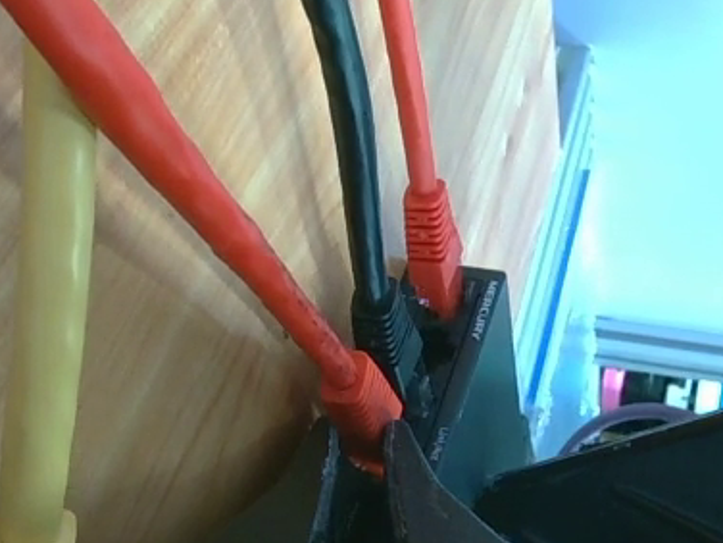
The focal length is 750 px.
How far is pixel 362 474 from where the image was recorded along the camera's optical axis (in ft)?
0.500

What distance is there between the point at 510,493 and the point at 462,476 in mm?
22

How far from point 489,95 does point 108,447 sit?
185mm

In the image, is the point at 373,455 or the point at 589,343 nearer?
the point at 373,455

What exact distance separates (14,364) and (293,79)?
0.249 ft

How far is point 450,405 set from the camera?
0.165 m

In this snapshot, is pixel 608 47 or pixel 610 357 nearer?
pixel 608 47

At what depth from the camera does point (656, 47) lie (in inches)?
16.15

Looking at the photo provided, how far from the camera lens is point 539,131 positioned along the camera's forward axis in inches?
13.04

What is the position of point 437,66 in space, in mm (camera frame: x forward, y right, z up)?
(198, 20, 52)

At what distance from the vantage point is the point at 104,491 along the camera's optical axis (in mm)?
97

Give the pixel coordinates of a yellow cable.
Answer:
[52,220]

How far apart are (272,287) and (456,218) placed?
13.9cm

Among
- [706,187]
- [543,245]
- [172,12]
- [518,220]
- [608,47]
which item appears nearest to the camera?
[172,12]

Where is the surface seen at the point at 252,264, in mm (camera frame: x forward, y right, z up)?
(94, -13, 1)

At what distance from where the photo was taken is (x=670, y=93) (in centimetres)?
43.4

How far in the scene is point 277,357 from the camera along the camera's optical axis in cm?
13.6

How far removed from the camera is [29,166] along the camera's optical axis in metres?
0.069
